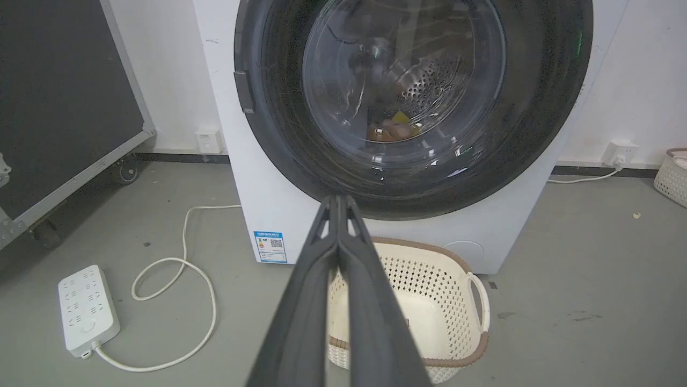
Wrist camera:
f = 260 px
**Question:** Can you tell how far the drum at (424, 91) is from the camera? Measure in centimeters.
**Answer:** approx. 44.7 cm

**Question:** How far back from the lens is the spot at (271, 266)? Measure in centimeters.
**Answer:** approx. 71.5 cm

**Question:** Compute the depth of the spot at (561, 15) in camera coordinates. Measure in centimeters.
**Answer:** approx. 31.5 cm

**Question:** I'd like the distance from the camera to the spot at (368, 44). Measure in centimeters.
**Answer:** approx. 41.1 cm

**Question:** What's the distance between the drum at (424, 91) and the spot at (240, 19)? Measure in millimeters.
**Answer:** approx. 303 mm

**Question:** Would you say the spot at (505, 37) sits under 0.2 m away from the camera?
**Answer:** no

